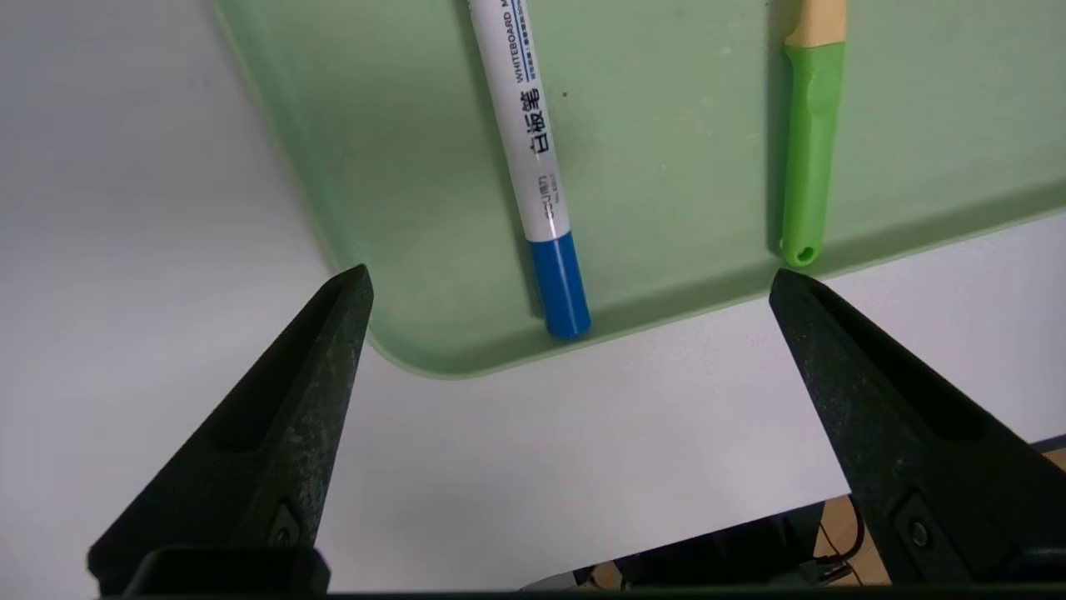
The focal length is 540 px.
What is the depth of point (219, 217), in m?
0.178
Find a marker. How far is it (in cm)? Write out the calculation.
Position in the image: (568, 302)
Endpoints: (510, 171), (556, 160)
Apparent size = sqrt((556 - 510)**2 + (171 - 160)**2) = 47 px
Physical size ~ 1.5 cm
Depth = focal length * physical size / apparent size = 540 * 1.5 / 47 = 17.2 cm
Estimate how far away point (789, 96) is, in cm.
18.0
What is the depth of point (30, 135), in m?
0.162
